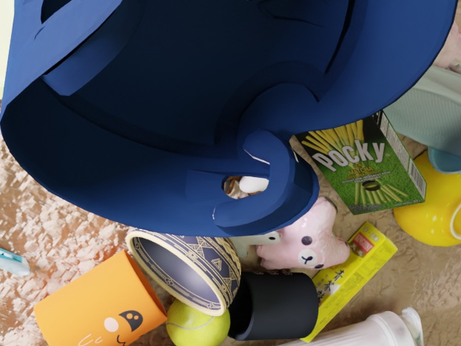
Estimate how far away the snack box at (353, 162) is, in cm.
66.5
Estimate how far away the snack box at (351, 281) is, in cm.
76.3
